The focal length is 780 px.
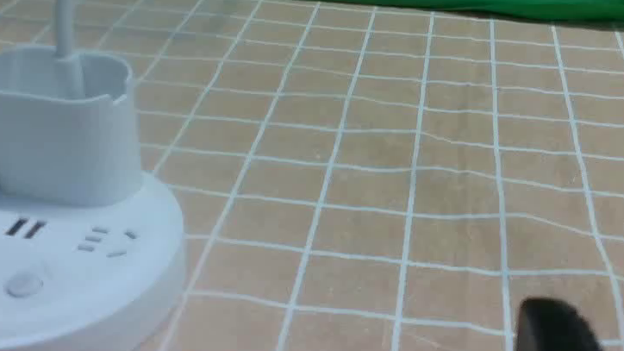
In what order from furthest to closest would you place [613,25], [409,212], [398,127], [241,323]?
[613,25], [398,127], [409,212], [241,323]

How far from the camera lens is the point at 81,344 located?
314 millimetres

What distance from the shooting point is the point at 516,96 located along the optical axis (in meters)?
0.526

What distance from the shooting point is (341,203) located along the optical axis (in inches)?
16.71

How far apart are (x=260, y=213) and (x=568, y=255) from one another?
159 millimetres

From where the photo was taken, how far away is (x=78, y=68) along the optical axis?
359 millimetres

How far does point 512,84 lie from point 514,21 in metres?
0.115

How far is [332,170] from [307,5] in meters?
0.251

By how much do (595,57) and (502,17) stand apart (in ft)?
0.308

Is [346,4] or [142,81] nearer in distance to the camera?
[142,81]

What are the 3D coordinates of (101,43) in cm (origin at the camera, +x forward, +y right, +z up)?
(59.2, -15.7, 9.9)

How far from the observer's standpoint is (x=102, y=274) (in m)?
0.330

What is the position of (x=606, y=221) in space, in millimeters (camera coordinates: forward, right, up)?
(411, 157, -24)

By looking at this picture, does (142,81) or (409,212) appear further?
(142,81)

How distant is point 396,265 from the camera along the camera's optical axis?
382 millimetres

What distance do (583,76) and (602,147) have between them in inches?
3.83

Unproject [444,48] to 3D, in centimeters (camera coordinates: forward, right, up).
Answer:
(58.6, 10.0, 9.6)

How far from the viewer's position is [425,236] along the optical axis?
15.75 inches

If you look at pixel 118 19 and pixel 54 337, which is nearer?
pixel 54 337

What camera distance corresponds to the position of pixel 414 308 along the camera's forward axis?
1.173 ft

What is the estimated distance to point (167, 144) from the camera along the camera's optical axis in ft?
1.552

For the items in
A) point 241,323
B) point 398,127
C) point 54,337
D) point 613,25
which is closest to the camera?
point 54,337

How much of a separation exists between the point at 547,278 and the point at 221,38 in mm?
331
